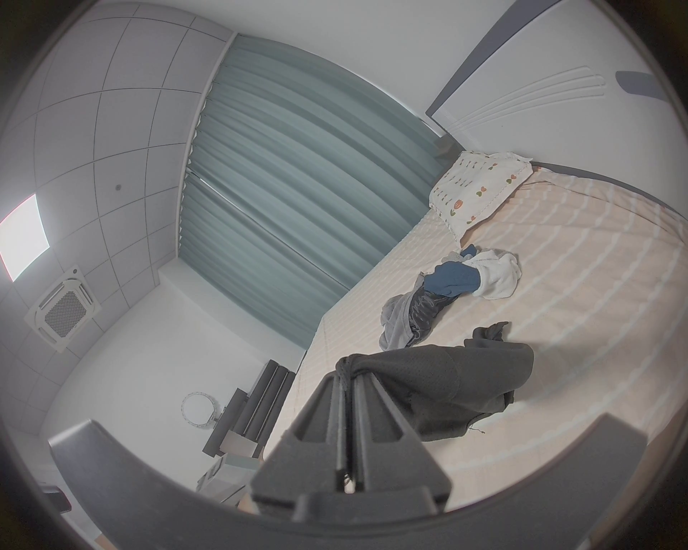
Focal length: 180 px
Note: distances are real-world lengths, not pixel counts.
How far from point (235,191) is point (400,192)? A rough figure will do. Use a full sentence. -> The direct distance between point (400,192) and point (235,191) works out to 1.7 meters.
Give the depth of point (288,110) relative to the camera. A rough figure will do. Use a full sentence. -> The distance from the camera to point (288,110) is 1.2 meters.
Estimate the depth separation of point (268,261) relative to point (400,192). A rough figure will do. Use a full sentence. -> The depth gap between point (400,192) and the farther point (268,261) is 0.7 meters.
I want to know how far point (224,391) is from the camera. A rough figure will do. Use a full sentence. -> The camera sees point (224,391) at a depth of 2.2 meters.
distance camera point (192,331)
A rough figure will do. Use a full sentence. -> Along the camera's viewing axis, point (192,331) is 2.4 meters out.
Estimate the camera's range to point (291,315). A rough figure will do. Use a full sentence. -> In camera coordinates, point (291,315) has a depth of 2.6 meters.
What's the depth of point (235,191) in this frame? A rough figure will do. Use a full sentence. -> The depth of point (235,191) is 1.8 meters.
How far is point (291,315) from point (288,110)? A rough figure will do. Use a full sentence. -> The actual distance between point (291,315) and point (288,110) is close to 2.5 meters.
